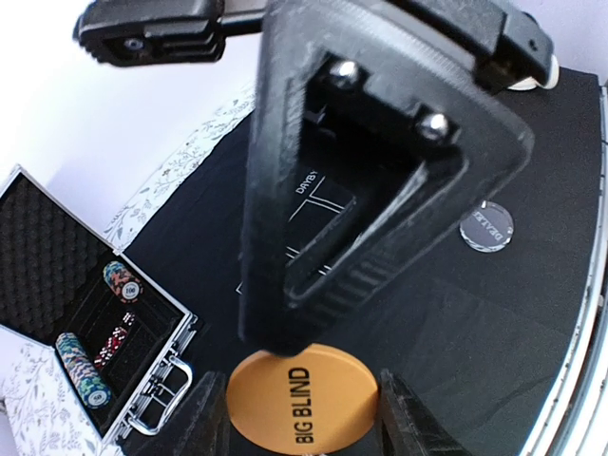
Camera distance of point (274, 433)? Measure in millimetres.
~90 mm
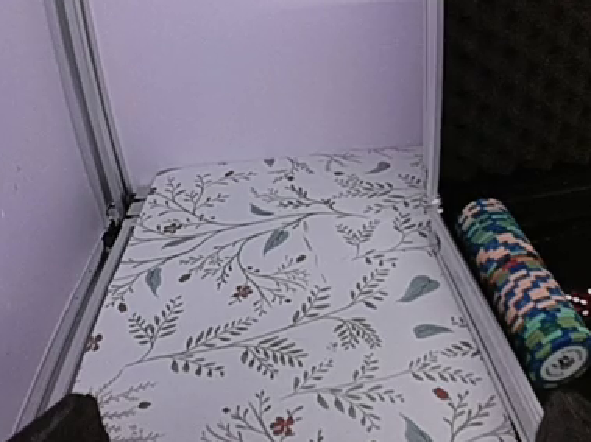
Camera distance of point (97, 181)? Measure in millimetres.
~492 mm
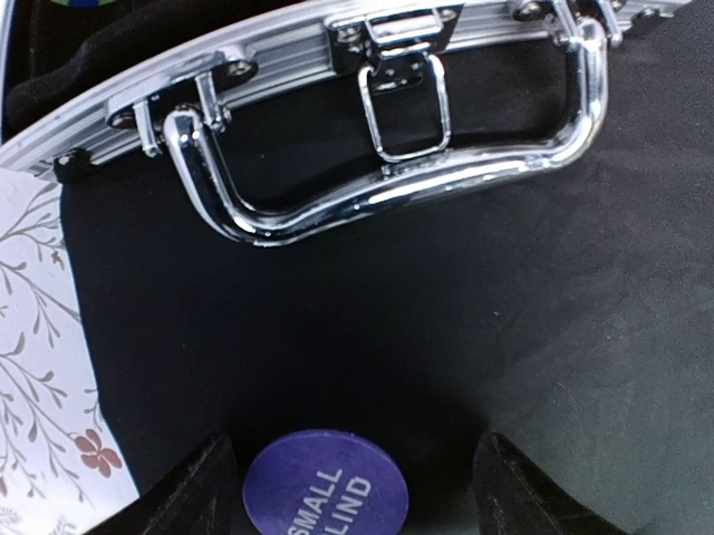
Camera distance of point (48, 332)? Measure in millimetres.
~96 mm
